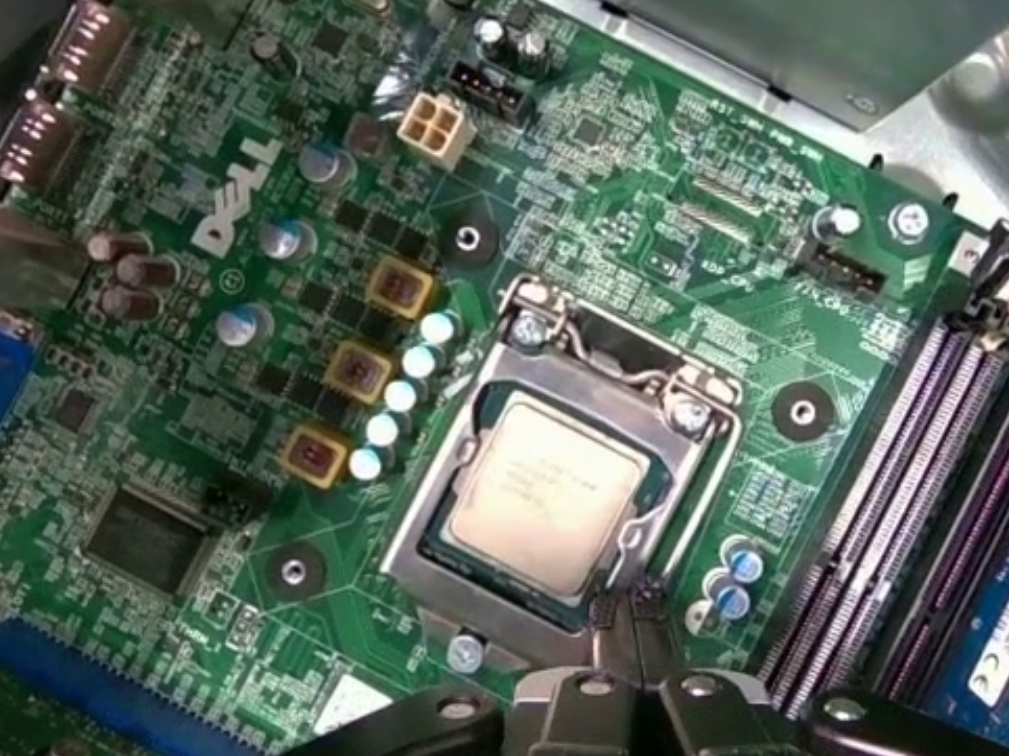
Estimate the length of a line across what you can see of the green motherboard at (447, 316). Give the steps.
Real size: about 15.9 cm
Opposite edges: (237, 735), (592, 30)
Size in the image = sqrt((592 - 237)^2 + (735 - 30)^2) = 789 px
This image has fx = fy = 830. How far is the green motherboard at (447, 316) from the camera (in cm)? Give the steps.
Distance = focal length * real size / size in the image = 830 * 15.9 / 789 = 16.7 cm
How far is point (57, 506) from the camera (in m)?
0.166
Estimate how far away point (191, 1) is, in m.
0.155
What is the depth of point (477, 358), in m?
0.163
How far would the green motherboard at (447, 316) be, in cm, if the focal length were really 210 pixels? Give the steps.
Distance = focal length * real size / size in the image = 210 * 15.9 / 789 = 4.2 cm
